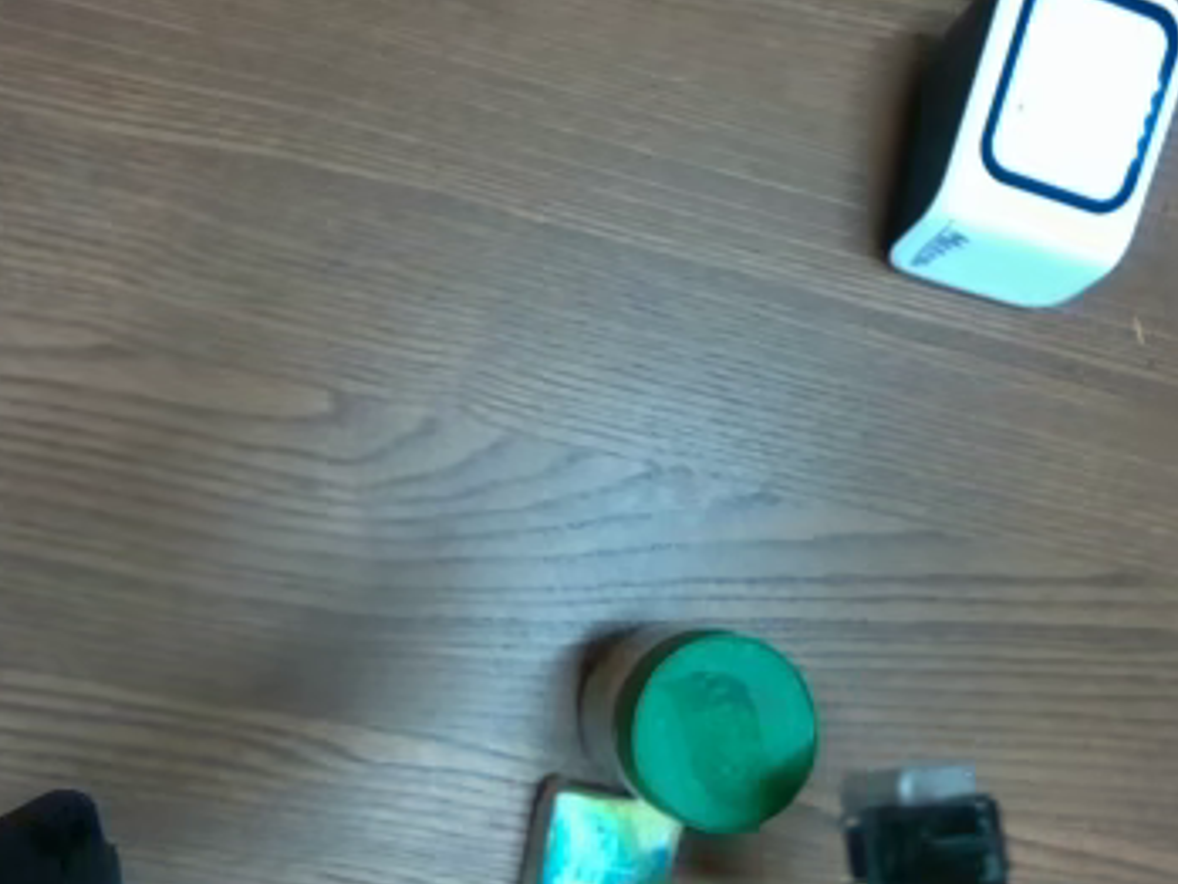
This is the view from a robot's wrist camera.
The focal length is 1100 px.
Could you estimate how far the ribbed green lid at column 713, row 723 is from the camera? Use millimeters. 367 mm
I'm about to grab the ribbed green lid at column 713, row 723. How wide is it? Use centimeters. 6.8 cm
